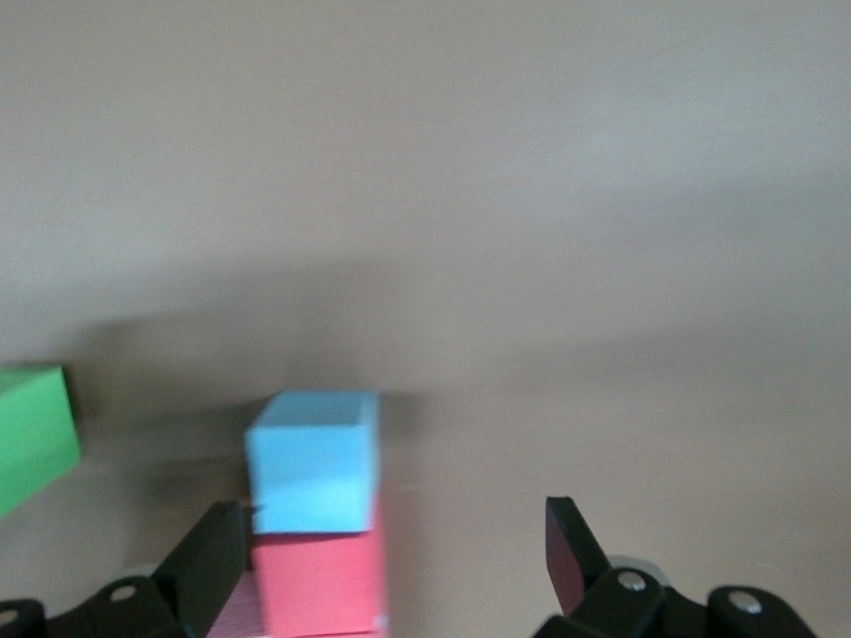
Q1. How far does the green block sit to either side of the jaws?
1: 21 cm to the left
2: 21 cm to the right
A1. 1

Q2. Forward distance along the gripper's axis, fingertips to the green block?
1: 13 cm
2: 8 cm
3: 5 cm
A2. 1

